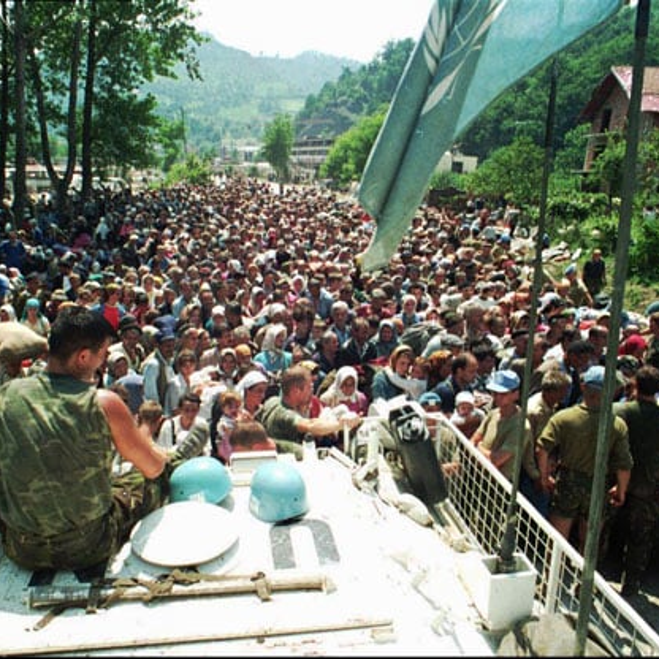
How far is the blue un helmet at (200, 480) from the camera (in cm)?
373.4
